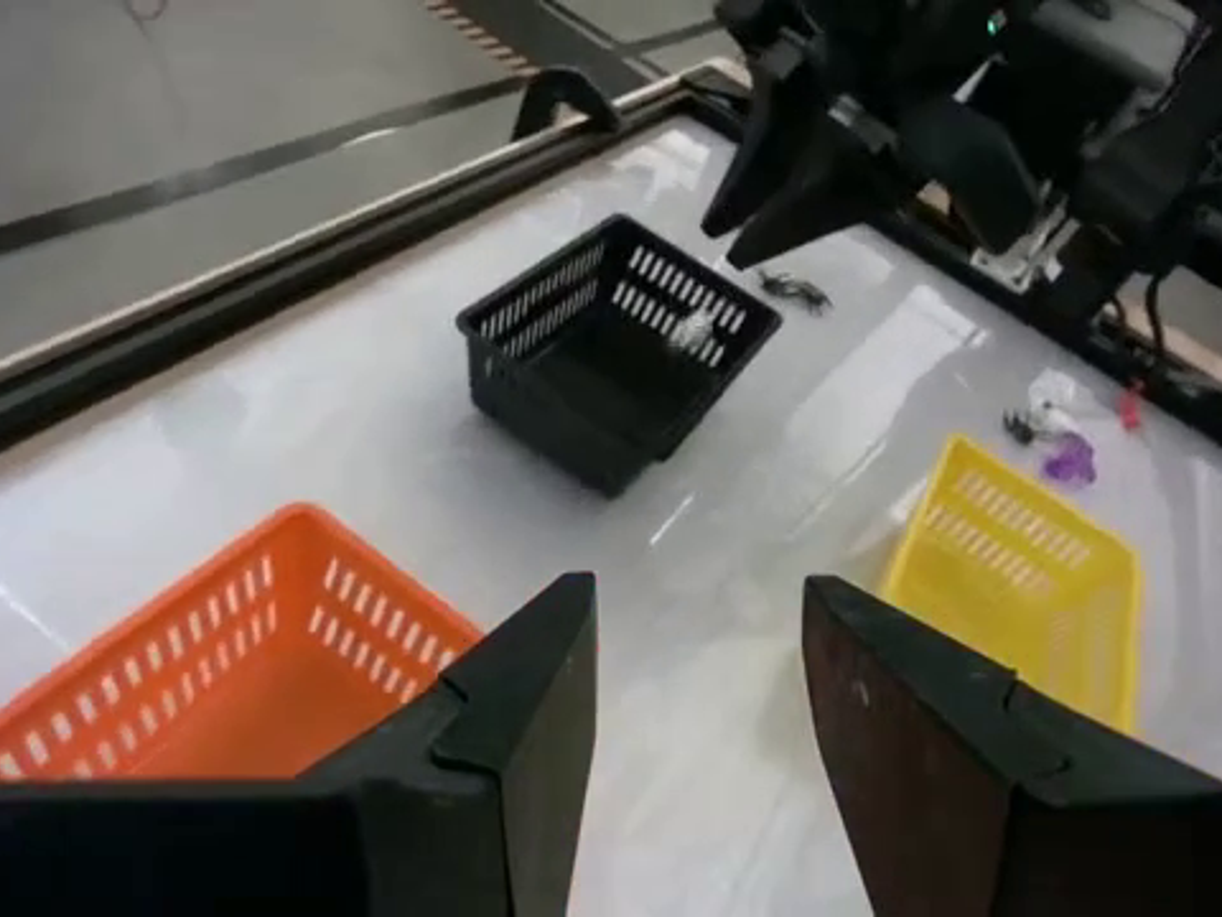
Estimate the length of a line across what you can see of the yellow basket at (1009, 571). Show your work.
Actual size ≈ 11.8 cm
Edges: (918, 515), (1136, 641)
Size in the image = √((1136 - 918)² + (641 - 515)²) = 252 px
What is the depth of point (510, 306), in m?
0.396
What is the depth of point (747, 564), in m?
0.396
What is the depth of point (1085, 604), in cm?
41.4
